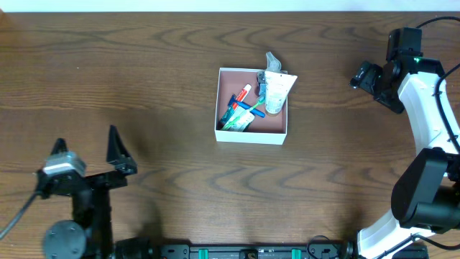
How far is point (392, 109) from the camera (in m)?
0.773
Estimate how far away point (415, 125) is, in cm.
53.6
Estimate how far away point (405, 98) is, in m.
0.580
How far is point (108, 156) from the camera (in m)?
0.511
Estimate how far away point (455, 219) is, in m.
0.468
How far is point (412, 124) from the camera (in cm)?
54.5
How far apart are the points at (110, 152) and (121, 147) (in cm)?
4.5
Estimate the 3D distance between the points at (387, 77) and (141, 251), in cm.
60.0
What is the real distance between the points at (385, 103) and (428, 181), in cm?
35.4
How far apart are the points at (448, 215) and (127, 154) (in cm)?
50.3
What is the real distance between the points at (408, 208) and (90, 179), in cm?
47.3
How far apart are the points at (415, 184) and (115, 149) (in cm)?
44.8
